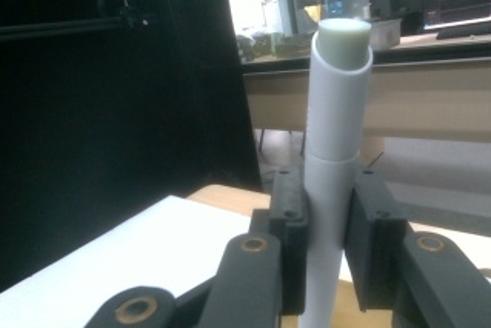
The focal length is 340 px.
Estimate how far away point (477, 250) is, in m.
0.408
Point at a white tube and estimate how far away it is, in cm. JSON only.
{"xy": [327, 100], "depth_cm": 7.2}
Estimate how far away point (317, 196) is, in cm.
8.6
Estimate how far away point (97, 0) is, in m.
1.069
